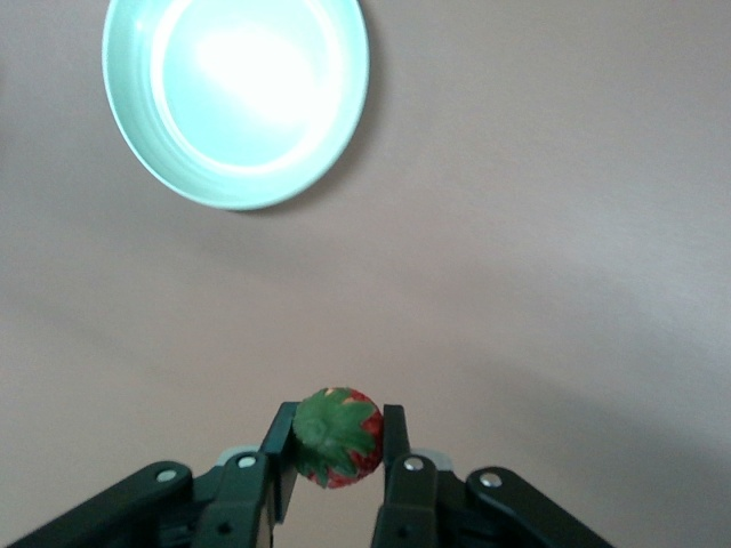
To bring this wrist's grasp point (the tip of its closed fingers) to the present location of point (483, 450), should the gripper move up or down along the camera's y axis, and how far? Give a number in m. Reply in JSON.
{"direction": "down", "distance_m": 0.082}

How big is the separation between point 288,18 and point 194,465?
1.284 ft

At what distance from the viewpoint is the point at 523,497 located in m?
0.10

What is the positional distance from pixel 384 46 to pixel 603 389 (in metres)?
0.31

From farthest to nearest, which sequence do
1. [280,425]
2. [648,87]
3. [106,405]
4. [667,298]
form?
[106,405]
[667,298]
[648,87]
[280,425]

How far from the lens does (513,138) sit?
0.32 metres

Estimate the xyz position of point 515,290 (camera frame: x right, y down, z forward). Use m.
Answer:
(0.112, 0.009, 0.339)

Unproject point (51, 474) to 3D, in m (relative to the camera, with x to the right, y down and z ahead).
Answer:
(-0.320, 0.197, 0.442)

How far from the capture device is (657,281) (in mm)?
322

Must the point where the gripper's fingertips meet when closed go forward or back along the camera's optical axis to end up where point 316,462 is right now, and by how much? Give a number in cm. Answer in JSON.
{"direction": "back", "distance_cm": 3.3}

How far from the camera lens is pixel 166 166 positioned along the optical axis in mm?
340

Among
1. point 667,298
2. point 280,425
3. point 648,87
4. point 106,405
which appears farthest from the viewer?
point 106,405

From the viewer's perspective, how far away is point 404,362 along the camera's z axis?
363 mm

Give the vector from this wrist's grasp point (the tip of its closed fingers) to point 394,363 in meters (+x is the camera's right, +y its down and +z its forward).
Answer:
(0.031, 0.007, 0.200)

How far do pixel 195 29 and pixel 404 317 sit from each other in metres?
0.27

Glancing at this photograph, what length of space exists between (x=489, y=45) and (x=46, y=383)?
1.598ft

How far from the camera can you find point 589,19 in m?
0.29

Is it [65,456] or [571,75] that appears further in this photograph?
[65,456]

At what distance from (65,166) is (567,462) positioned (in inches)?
19.20

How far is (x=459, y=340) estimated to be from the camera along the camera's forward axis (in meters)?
0.35

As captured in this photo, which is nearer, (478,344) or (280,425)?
(280,425)

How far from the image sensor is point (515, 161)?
32.0cm

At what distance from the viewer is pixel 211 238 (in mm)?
365

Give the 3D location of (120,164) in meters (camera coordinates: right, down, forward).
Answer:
(-0.206, -0.095, 0.364)

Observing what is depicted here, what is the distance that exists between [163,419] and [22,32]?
1.129 feet

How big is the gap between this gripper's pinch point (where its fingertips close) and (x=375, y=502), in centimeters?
27.0
